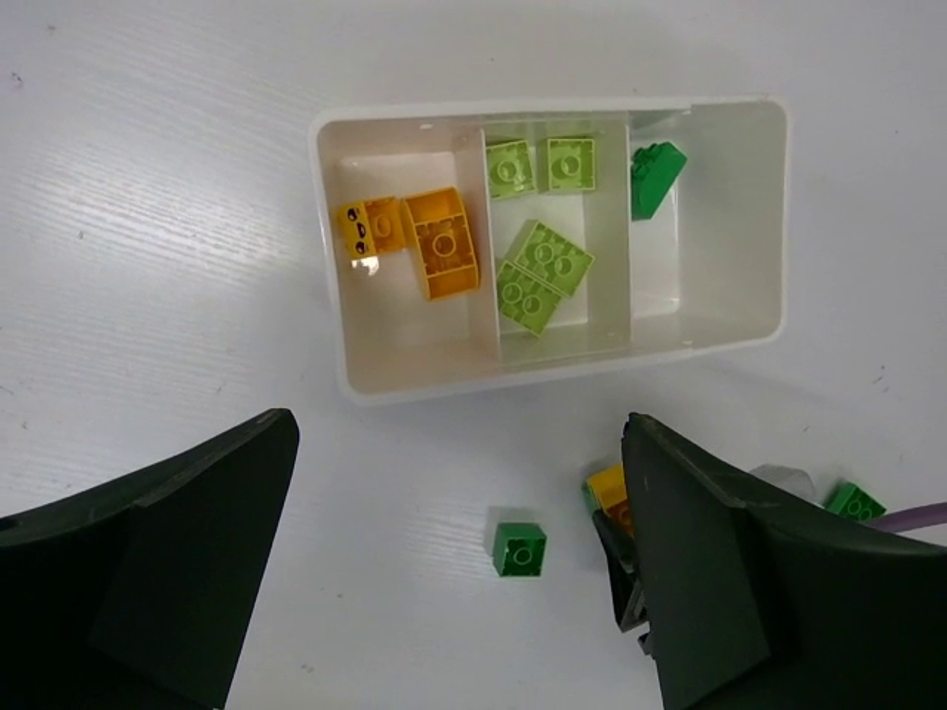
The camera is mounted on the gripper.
**Question:** As pictured, are the gripper fingers to the right or the left of the green brick @ column 518, row 543?
**Answer:** Left

**Question:** Considering only straight-line distance, is the dark green lego @ column 659, row 163 within 48 centimeters of the gripper's fingertips? Yes or no?
**Answer:** Yes

**Question:** can you tell me if the green brick @ column 518, row 543 is down or up from the dark green lego @ column 659, row 163 in the picture?
**Answer:** Down

